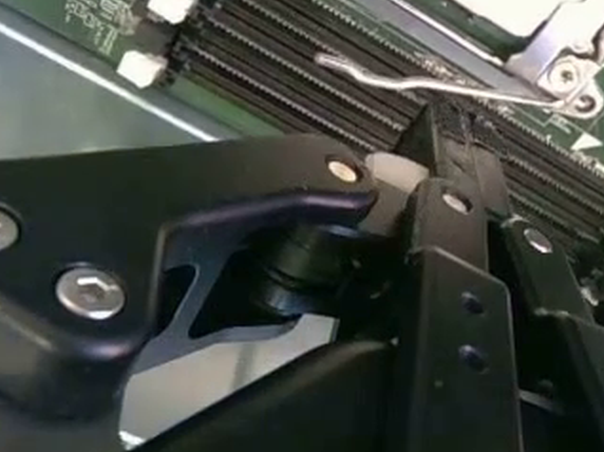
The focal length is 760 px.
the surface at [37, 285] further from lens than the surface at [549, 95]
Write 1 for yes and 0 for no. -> 0
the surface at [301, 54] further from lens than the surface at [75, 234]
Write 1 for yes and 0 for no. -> 1
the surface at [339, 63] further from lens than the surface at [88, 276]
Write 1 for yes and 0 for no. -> 1
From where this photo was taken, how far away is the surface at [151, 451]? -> 2.6 in
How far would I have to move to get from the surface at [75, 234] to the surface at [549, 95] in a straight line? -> 5.9 in
